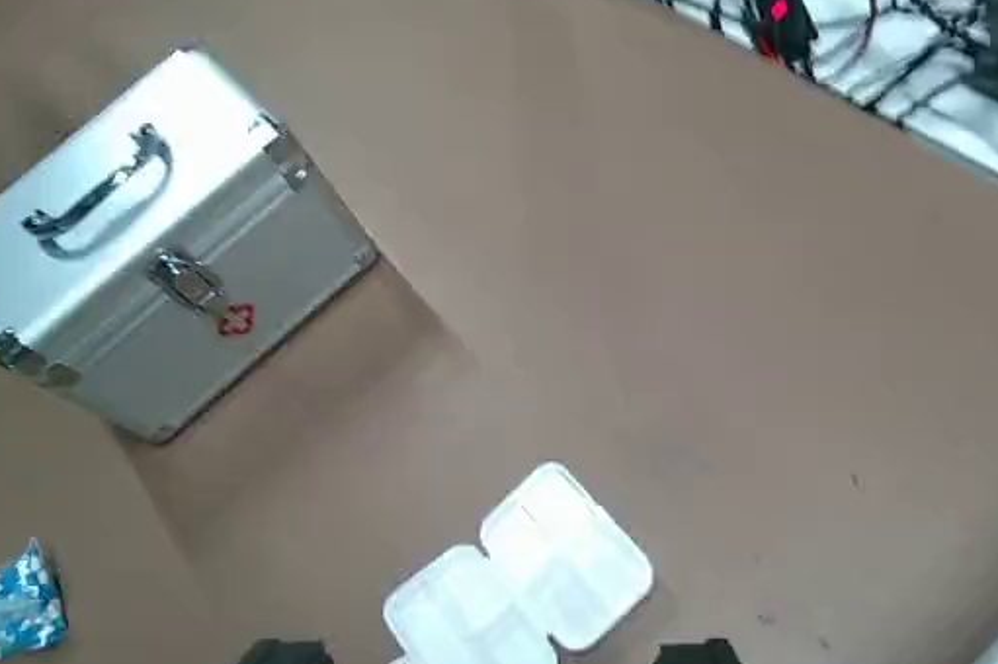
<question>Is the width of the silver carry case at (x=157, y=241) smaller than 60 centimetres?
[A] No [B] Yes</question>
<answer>B</answer>
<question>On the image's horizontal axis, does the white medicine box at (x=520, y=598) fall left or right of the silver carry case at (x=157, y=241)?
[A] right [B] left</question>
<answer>A</answer>
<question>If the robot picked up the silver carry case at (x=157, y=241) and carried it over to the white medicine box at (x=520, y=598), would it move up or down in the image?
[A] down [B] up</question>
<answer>A</answer>
